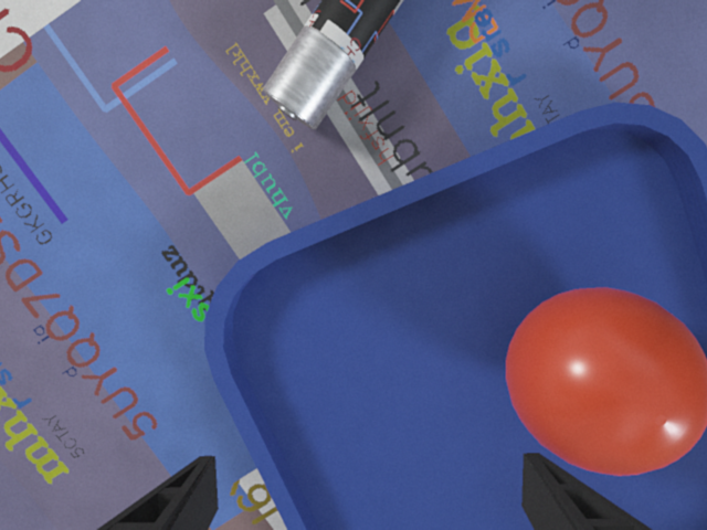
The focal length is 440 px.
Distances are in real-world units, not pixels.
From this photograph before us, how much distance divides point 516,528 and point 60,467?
0.604 feet

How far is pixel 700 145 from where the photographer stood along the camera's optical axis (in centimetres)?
14.4

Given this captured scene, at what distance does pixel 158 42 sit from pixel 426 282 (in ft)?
0.417

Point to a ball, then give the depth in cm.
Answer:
[609, 381], 11.3 cm

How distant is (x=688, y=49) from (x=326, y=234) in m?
0.145

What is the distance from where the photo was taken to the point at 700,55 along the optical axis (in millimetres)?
154

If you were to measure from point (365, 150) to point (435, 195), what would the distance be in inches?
1.20

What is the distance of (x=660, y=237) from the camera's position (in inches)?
6.31

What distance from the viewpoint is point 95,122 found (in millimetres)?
158

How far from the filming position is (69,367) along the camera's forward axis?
171mm

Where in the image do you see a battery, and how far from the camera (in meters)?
(326, 56), 0.135 meters

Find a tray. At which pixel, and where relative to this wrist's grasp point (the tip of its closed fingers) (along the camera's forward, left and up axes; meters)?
(436, 309), offset (0.066, -0.028, 0.032)

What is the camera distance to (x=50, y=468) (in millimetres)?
177

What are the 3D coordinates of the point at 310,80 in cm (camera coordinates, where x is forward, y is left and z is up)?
(13.6, 1.3, 5.7)

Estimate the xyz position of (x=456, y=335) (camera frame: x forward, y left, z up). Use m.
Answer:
(0.166, -0.039, -0.026)

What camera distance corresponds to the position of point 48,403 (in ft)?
0.568

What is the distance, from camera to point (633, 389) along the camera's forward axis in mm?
111
